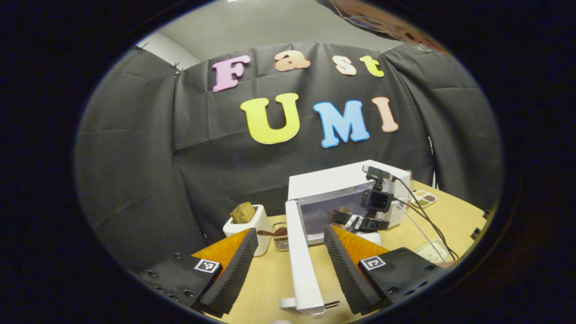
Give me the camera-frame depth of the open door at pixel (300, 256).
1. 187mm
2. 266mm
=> 1
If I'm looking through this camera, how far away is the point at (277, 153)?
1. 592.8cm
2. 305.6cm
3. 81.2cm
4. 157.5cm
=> 3
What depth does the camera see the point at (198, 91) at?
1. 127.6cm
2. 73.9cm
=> 2
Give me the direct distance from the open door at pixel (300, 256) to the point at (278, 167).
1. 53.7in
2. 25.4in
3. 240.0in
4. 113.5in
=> 2
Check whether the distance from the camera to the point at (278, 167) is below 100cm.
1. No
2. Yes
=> 2
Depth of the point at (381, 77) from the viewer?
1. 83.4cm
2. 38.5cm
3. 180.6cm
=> 1
